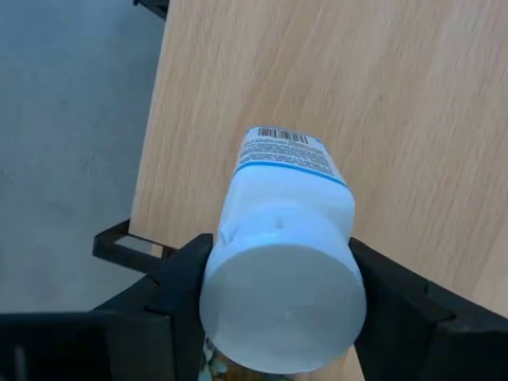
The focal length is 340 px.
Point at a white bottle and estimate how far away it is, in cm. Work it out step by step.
Pixel: (282, 308)
Edge pixels: (216, 235), (359, 274)
Span in the image = √((359 - 216)² + (274 - 235)²) = 148 px
True span ≈ 3.5 cm
Distance from the camera = focal length × true span / span in the image = 340 × 3.5 / 148 = 8.0 cm
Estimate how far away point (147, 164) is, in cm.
19.4
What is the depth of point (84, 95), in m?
1.249
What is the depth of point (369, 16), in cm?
15.9
